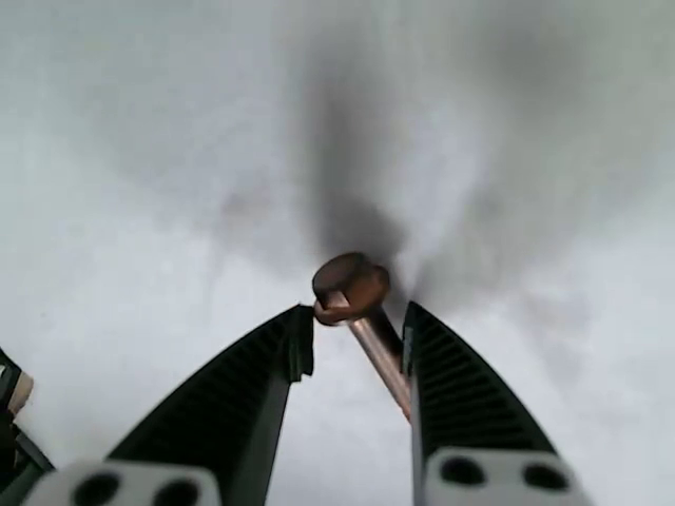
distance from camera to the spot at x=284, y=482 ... 19.7 cm
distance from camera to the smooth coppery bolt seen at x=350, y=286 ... 11.9 cm
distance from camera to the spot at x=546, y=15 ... 9.2 cm
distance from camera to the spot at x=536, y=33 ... 9.4 cm
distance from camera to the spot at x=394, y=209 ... 12.2 cm
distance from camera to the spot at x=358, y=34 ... 10.4 cm
